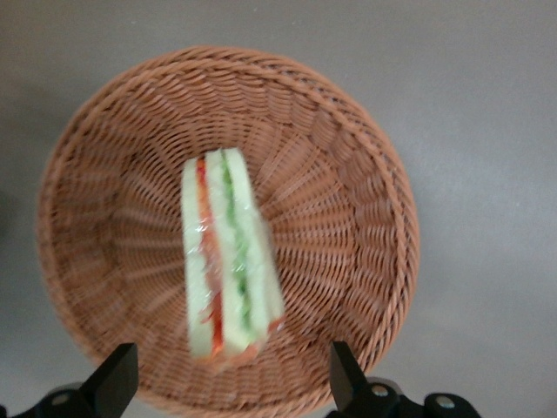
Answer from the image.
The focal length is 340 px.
<question>depth of the point at (48, 220)
Measure in cm. Answer in JSON.</question>
<answer>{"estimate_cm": 26}</answer>
<question>depth of the point at (491, 266)
Measure in cm. Answer in JSON.</question>
<answer>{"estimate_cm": 29}</answer>
<question>depth of the point at (158, 14)
Measure in cm. Answer in JSON.</question>
<answer>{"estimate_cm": 28}</answer>
<question>depth of the point at (224, 81)
Measure in cm. Answer in JSON.</question>
<answer>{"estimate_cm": 24}</answer>
